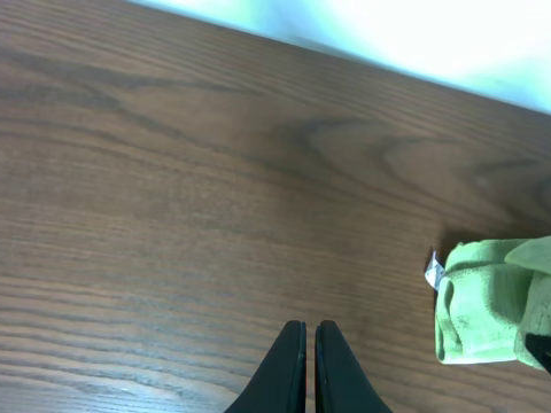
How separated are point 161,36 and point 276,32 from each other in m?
0.118

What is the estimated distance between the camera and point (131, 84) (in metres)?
0.367

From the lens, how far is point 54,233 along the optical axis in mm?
331

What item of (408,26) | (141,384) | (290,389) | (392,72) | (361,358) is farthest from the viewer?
(392,72)

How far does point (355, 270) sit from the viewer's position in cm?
36.1

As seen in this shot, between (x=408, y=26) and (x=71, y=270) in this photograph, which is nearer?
(x=71, y=270)

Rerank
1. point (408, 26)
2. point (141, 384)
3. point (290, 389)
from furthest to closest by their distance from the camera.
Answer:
point (408, 26), point (141, 384), point (290, 389)

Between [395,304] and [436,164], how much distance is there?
160 mm

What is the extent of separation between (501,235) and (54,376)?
0.445m

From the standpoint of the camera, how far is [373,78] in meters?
0.407

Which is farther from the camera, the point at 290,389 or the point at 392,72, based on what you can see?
the point at 392,72

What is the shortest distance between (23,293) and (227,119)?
0.749 feet

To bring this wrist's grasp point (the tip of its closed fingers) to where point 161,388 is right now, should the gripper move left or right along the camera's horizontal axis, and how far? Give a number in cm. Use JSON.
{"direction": "left", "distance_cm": 10.2}

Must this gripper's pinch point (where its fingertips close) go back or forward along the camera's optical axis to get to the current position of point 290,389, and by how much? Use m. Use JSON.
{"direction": "back", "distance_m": 0.034}

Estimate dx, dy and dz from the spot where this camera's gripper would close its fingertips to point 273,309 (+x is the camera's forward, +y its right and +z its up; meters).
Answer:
(0.249, -0.008, -0.060)

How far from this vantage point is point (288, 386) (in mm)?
62

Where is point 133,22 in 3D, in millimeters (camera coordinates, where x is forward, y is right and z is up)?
(379, -139, 182)

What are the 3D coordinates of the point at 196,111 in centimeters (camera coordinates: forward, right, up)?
(37.0, -7.5, 9.2)

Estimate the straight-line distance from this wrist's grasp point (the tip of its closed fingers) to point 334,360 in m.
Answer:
0.026

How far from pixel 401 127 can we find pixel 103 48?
30.9 cm

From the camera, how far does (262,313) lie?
0.341m

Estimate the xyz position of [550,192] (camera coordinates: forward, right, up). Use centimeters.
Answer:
(41.2, 32.6, 1.7)

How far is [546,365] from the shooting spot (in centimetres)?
26.5

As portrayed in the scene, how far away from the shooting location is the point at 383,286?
36.1 cm

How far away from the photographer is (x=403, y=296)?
362mm

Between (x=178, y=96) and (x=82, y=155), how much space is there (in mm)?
102

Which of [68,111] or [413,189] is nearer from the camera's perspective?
[68,111]
